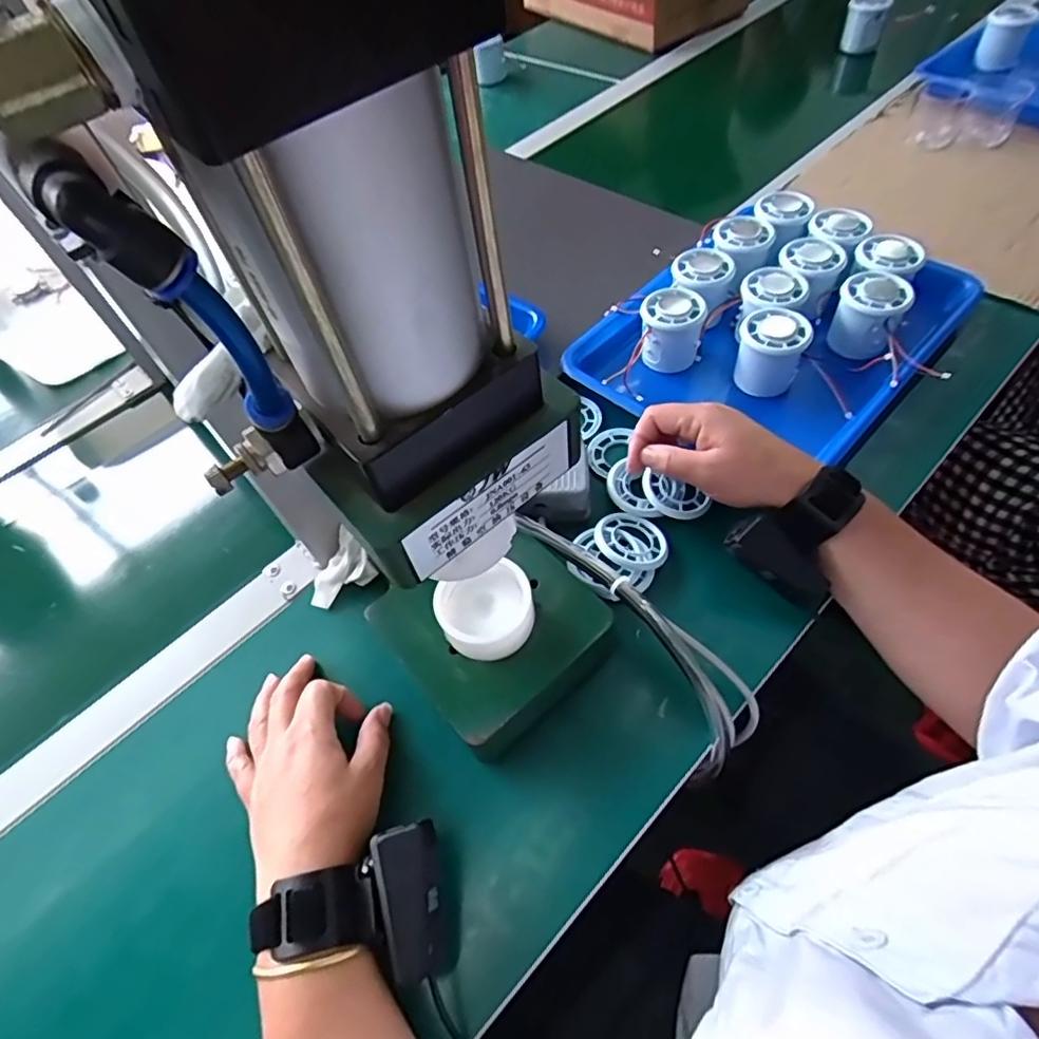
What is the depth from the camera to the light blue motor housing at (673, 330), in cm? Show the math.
Edge pixels: (673, 286), (673, 374)
Real size parallel to the image plane ≈ 8.0 cm
Size in pixels = 374 − 286 = 88 px
Focal length ≈ 600 px
Depth = focal length × real size / size in pixels = 600 × 8.0 / 88 = 54.5 cm
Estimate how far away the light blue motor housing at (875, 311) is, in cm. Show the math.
Edge pixels: (884, 273), (857, 361)
Real size parallel to the image plane ≈ 8.2 cm
Size in pixels = √((884 − 857)² + (361 − 273)²) = 92 px
Depth = focal length × real size / size in pixels = 600 × 8.2 / 92 = 53.5 cm
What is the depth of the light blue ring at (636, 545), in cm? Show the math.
Edge pixels: (595, 542), (667, 542)
Real size parallel to the image plane ≈ 5.5 cm
Size in pixels = 667 − 595 = 72 px
Depth = focal length × real size / size in pixels = 600 × 5.5 / 72 = 45.8 cm
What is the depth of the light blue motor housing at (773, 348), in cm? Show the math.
Edge pixels: (772, 308), (772, 398)
Real size parallel to the image plane ≈ 7.8 cm
Size in pixels = 398 − 308 = 90 px
Depth = focal length × real size / size in pixels = 600 × 7.8 / 90 = 52.0 cm
